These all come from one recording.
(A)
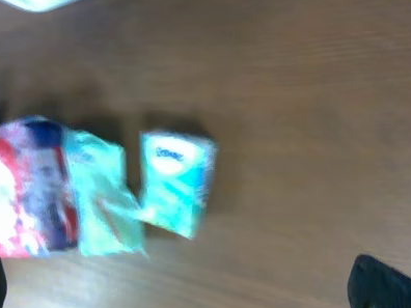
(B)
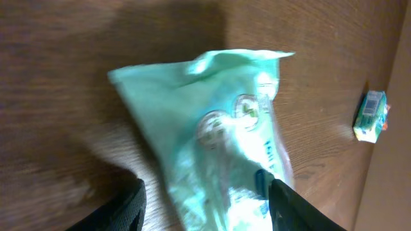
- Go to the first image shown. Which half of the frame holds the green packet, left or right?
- left
